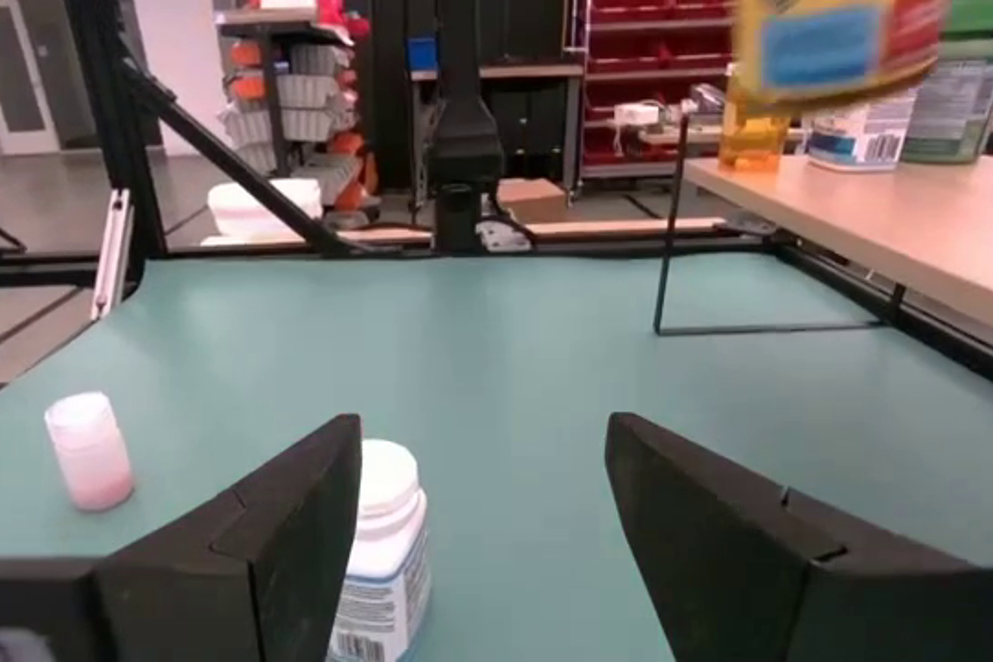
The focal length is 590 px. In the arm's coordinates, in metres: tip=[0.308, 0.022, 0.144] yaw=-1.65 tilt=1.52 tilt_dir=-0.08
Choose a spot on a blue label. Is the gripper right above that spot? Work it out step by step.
Blue label: at (381, 545)
Spot straight below the gripper: below the picture
Error right in the picture: about -0.032 m
Error up in the picture: about 0.081 m
Picture right, in the arm's axes = (cos(yaw), sin(yaw)) = (cos(-1.65), sin(-1.65)) = (-0.079, -0.997)
Picture up, in the arm's axes = (-sin(yaw), cos(yaw)) = (0.997, -0.079)
Move = error right * picture right + error up * picture up = -0.032 * (-0.079, -0.997) + 0.081 * (0.997, -0.079) = (0.083, 0.026) m
New position = tip + move = (0.308, 0.022) + (0.083, 0.026) = (0.391, 0.048) m
Length of the move = sqrt(0.083^2 + 0.026^2) = 0.087 m
Lined up (within 0.02 m)? 0.087 >= 0.02, so no
